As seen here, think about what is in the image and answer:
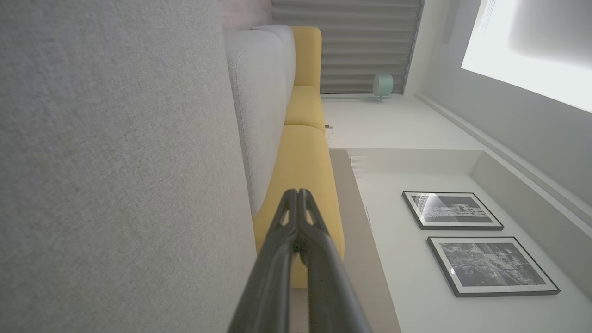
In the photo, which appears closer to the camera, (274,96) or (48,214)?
(48,214)

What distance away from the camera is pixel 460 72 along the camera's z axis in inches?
107.53

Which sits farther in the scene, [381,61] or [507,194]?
[381,61]

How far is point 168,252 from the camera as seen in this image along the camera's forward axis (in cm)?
20.8

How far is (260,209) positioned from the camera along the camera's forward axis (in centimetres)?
92.9

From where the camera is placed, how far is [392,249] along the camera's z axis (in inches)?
62.05

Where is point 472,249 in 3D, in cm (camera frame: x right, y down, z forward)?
(123.0, 51.2, 152.9)

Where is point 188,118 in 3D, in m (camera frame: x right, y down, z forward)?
(-0.113, -0.061, 0.238)

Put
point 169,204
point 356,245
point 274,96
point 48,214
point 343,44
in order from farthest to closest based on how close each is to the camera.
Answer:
point 343,44
point 356,245
point 274,96
point 169,204
point 48,214

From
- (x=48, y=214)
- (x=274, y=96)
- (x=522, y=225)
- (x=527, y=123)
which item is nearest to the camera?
(x=48, y=214)

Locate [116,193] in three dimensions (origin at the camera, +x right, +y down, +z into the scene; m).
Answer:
(-0.123, 0.012, 0.151)

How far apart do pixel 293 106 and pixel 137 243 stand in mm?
2012

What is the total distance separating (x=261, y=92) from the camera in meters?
0.71

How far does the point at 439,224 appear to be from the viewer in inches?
68.19

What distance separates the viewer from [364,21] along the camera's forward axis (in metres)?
3.16

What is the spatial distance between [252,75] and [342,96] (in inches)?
126.95

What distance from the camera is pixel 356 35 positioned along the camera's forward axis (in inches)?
129.01

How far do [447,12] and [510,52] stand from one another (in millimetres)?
1347

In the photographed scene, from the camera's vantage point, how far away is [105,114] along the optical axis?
0.14 metres

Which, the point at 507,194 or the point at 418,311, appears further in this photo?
the point at 507,194

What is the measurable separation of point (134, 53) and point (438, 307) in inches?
64.93

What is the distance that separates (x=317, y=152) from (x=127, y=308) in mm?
1256

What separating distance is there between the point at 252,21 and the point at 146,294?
7.796 ft
